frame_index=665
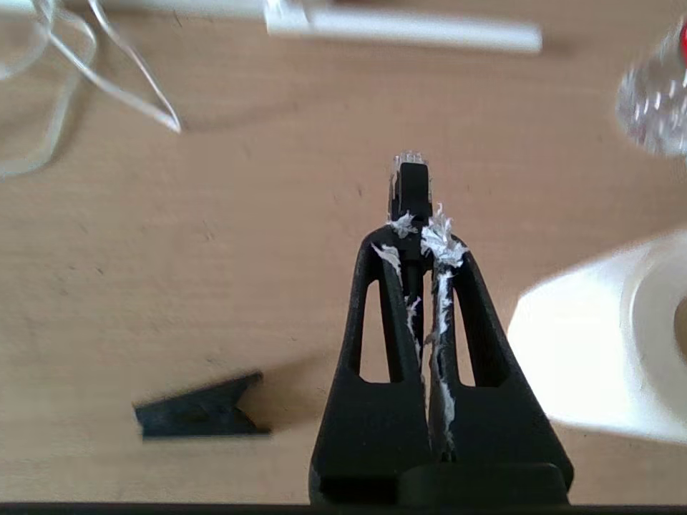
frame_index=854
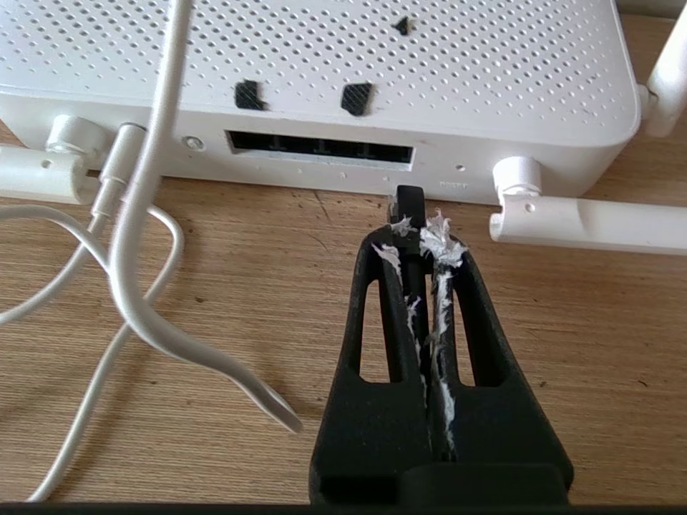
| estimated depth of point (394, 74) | 5.2 inches. |
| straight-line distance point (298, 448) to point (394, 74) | 4.2 inches. |
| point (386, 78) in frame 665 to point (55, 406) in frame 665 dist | 10.0 inches. |
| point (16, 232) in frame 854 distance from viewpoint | 6.0 inches. |
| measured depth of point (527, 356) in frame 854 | 5.2 inches. |
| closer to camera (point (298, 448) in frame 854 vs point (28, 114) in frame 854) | Point (298, 448) in frame 854. |
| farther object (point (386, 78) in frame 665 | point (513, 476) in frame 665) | Point (386, 78) in frame 665. |
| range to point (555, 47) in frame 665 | 12.2 inches. |
